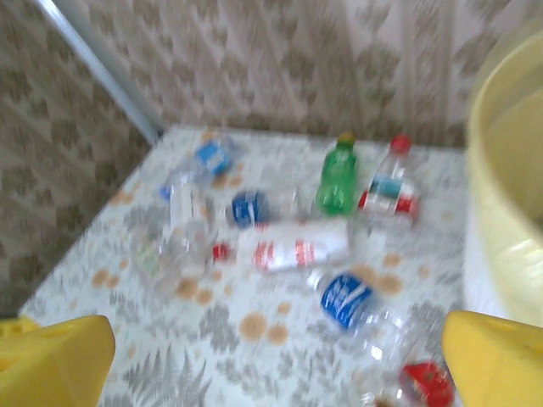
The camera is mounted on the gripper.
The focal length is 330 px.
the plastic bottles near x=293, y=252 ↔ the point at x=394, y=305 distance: 16 cm
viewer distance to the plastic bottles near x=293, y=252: 50 cm
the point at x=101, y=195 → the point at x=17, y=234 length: 20 cm
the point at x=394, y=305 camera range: 44 cm
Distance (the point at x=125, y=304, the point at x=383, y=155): 55 cm
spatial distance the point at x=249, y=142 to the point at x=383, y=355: 52 cm
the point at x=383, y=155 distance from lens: 61 cm
